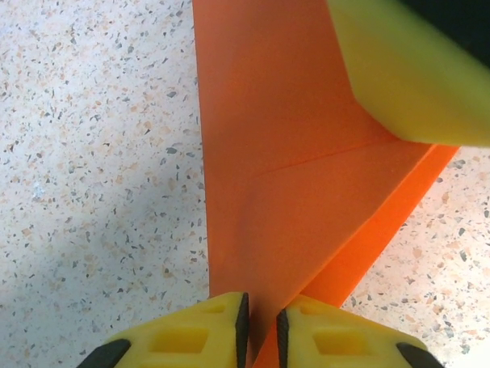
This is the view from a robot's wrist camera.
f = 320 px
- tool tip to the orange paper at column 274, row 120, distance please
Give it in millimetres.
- about 62 mm
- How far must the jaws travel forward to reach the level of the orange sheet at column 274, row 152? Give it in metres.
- about 0.035 m
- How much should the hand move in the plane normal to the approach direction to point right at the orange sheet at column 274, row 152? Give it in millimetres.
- right: 4 mm, then up: 36 mm
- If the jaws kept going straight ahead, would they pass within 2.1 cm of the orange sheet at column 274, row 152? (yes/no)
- no
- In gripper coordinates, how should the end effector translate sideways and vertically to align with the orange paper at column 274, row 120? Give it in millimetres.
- right: 4 mm, then up: 45 mm
